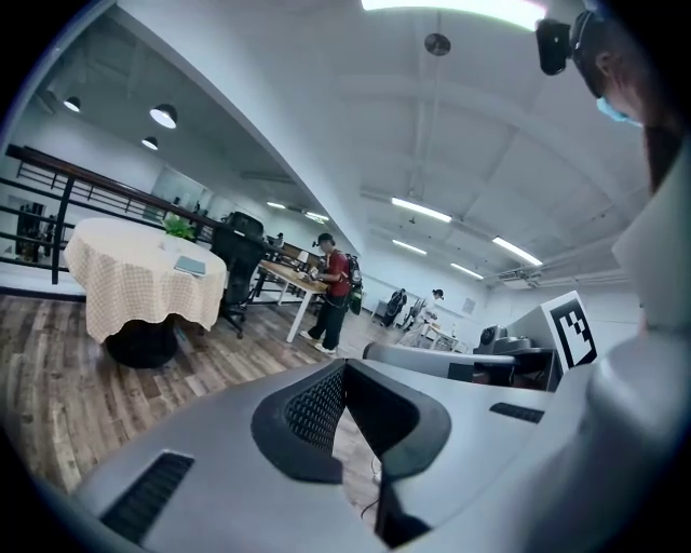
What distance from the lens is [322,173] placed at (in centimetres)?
266.3

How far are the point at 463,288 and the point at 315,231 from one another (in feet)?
19.882

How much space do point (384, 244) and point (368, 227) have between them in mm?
890

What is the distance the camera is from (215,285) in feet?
2.551

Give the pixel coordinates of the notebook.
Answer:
[191, 265]

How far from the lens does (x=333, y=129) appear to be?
2254 mm

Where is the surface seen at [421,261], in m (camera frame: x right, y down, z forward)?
(2.838, -0.616, 5.685)

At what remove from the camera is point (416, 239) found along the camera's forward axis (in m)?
5.512

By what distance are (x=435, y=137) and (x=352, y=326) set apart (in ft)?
12.996

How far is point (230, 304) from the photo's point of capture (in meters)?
1.280

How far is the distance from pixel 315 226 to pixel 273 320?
457.0cm

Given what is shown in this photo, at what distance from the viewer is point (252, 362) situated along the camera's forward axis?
47.68 inches

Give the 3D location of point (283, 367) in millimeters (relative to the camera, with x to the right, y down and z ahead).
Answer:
(-569, 829, 1351)

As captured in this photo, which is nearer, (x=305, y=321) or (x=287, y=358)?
(x=287, y=358)

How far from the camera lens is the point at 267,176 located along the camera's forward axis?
15.975ft

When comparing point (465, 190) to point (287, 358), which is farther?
point (465, 190)

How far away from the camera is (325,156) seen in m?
2.503

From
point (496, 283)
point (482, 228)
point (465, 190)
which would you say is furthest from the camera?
point (496, 283)
